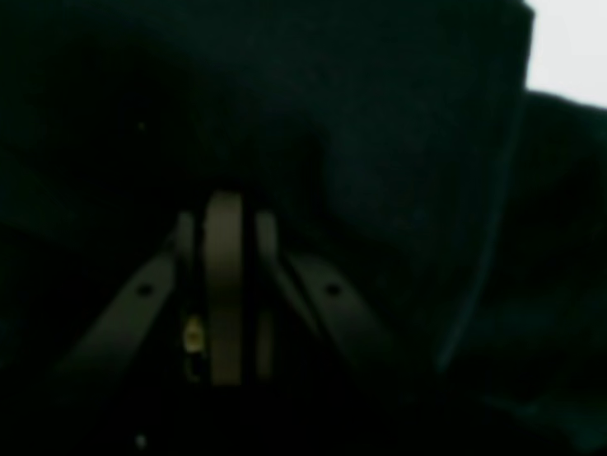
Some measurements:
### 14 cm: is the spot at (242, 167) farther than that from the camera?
no

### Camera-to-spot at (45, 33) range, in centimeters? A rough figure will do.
11 cm or so.

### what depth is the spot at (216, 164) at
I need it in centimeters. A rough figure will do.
11 cm from the camera.

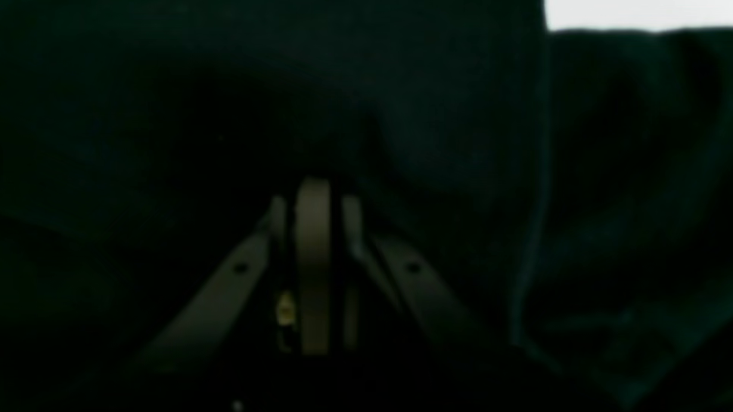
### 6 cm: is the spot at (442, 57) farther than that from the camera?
yes

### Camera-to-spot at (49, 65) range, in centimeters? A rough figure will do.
11 cm or so.

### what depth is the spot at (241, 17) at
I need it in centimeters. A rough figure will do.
11 cm from the camera.

